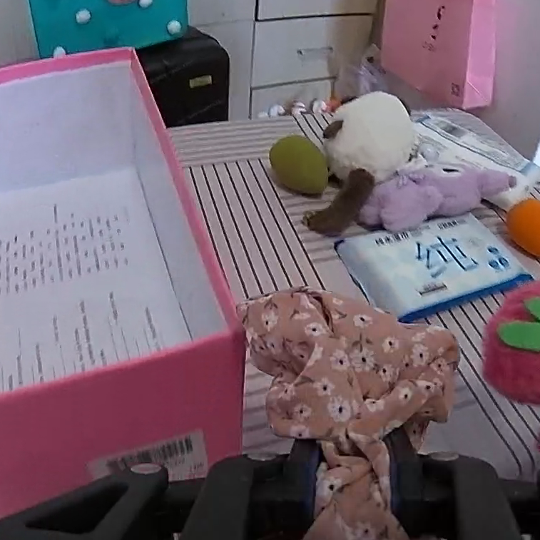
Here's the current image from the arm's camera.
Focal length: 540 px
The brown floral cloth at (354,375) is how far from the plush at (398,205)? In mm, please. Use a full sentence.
The segment joining the plush at (398,205) and the brown floral cloth at (354,375) has a length of 256 millimeters.
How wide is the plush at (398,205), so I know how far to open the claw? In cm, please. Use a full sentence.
Edge to edge, the plush at (398,205) spans 4.0 centimeters.
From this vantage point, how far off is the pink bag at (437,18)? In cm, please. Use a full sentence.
From the viewpoint of this photo, the pink bag at (437,18) is 99.6 centimeters away.
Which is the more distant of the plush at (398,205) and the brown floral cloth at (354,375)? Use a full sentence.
Comparing how far the plush at (398,205) and the brown floral cloth at (354,375) are from the camera, the farther is the plush.
